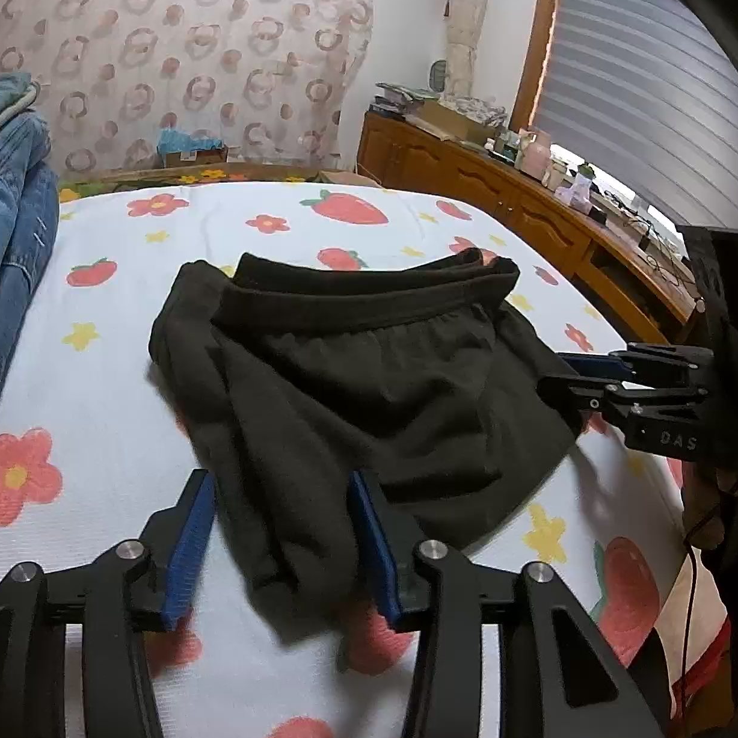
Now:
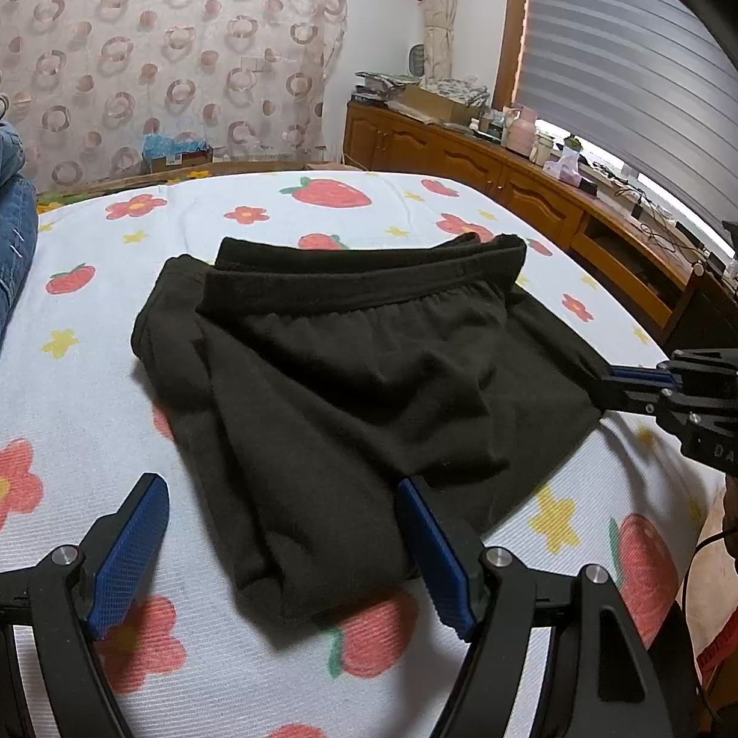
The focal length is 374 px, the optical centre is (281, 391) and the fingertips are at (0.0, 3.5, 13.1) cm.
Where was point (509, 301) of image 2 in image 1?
[496, 322]
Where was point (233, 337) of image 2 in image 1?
[251, 354]
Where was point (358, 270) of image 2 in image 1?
[371, 291]
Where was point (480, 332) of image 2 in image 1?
[477, 354]
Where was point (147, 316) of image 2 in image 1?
[165, 322]
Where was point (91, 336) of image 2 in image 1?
[112, 332]
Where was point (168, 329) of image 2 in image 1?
[185, 336]
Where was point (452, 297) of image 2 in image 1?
[453, 319]
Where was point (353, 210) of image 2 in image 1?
[370, 227]
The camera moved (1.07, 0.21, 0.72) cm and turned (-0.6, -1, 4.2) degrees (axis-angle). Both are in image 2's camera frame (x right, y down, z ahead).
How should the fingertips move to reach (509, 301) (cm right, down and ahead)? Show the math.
Match in image 1: (496, 322)
Lens distortion: too large to triangulate
Estimated depth ≈ 18.0 cm
Right of the camera ≈ 13.1 cm
Down from the camera ≈ -5.2 cm
From the fingertips = (right, down, depth) − fingertips = (13.1, -5.2, 18.0) − (0.0, 3.5, 13.1) = (13.1, -8.7, 4.9) cm
If I closed now, would that point be between the fingertips? no
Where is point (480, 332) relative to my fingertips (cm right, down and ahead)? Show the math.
Match in image 1: (477, 354)
Lens distortion: too large to triangulate
Estimated depth ≈ 14.0 cm
Right of the camera ≈ 8.4 cm
Down from the camera ≈ -2.5 cm
From the fingertips = (right, down, depth) − fingertips = (8.4, -2.5, 14.0) − (0.0, 3.5, 13.1) = (8.4, -6.0, 0.9) cm
If I closed now, would that point be between the fingertips? no
